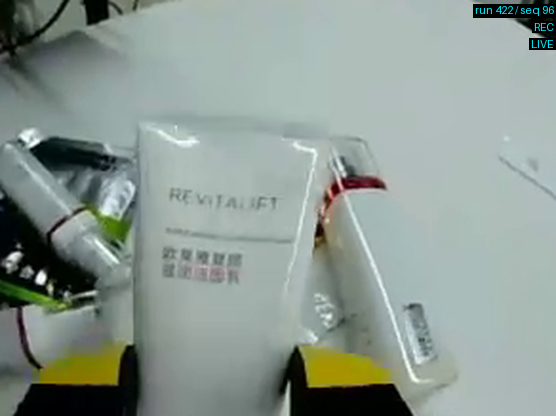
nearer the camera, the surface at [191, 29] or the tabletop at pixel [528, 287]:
The tabletop at pixel [528, 287]
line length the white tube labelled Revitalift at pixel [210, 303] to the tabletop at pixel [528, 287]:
25.4cm
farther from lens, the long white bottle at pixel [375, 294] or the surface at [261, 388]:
The long white bottle at pixel [375, 294]
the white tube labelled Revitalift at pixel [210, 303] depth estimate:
9.7cm
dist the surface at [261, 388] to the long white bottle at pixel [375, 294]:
9.7cm
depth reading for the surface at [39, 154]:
25.7cm
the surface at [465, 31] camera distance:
58.9cm
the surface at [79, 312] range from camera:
16.9cm
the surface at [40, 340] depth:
15.1cm
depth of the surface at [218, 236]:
9.4cm
